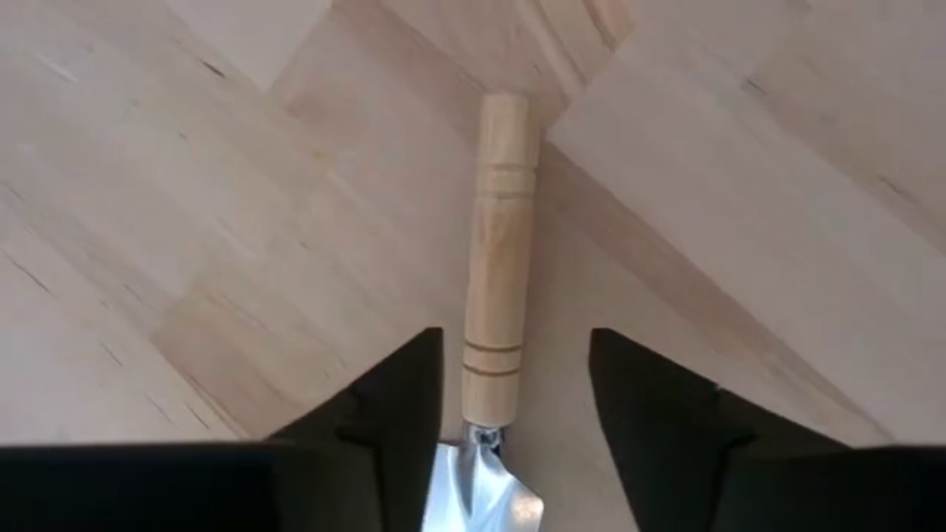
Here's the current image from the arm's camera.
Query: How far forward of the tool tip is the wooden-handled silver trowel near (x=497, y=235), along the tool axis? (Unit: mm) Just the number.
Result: 35
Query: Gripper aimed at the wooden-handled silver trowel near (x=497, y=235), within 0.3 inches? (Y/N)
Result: N
